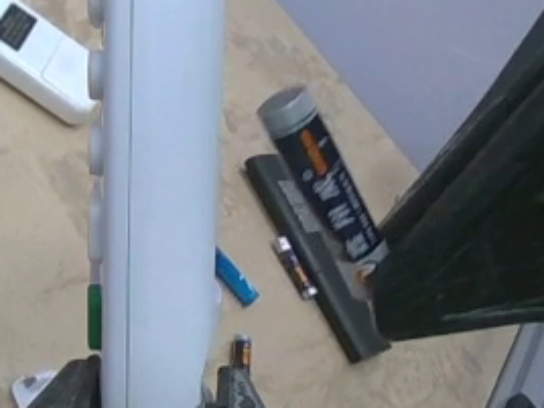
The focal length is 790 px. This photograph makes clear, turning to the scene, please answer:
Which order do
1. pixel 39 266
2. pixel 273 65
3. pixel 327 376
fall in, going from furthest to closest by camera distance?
pixel 273 65, pixel 327 376, pixel 39 266

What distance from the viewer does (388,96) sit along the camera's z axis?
768 mm

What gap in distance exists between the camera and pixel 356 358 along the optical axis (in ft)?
1.612

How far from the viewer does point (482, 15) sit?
714 millimetres

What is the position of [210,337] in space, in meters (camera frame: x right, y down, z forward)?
(-0.010, 0.021, 0.123)

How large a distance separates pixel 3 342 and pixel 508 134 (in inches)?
10.07

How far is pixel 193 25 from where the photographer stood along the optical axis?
11.1cm

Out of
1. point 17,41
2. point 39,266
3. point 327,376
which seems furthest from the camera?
point 327,376

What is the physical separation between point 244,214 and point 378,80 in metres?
0.309

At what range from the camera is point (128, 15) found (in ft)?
0.352

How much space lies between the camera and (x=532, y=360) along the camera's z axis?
0.658 meters

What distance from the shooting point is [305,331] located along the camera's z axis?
482mm

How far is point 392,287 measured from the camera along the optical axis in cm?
14.7

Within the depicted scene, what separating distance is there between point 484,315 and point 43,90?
33.2 centimetres

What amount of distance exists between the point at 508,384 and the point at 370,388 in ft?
0.547

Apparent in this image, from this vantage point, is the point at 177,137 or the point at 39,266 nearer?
the point at 177,137

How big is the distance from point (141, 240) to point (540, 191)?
2.81 inches

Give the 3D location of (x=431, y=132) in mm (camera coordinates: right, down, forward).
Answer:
(147, -65, 760)

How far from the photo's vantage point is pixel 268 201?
525 millimetres

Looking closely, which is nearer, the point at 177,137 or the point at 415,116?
the point at 177,137

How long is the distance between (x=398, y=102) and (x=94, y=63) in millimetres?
676

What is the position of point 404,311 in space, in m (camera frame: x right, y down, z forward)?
(0.024, 0.020, 0.149)

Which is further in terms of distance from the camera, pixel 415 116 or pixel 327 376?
pixel 415 116
